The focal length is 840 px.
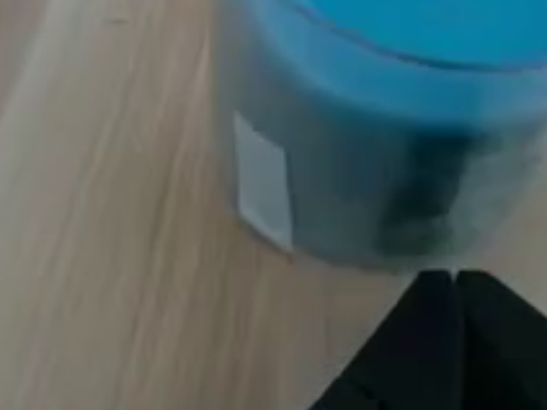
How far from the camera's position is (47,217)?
0.122 meters

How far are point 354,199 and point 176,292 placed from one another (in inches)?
1.08

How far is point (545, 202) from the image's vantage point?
0.428ft

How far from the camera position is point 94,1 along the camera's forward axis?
144 millimetres

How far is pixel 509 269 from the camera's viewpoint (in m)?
0.123

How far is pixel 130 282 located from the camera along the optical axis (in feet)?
0.386

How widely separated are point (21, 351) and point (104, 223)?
0.021m

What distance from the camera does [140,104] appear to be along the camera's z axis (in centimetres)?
13.3

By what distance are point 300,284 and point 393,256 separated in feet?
0.046

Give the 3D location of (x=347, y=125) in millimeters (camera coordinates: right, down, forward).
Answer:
(10, -10, 105)

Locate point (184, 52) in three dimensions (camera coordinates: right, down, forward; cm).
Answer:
(-1.4, -2.5, 14.0)

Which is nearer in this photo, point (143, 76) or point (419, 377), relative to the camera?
point (419, 377)

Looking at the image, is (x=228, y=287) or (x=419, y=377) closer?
(x=419, y=377)

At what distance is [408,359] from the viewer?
0.078 m

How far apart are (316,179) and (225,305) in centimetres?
2.1

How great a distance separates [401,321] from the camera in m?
0.088

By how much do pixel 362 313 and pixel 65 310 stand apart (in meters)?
0.040

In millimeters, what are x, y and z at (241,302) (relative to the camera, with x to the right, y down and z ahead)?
(-4, 13, 117)

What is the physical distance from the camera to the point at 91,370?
111 mm
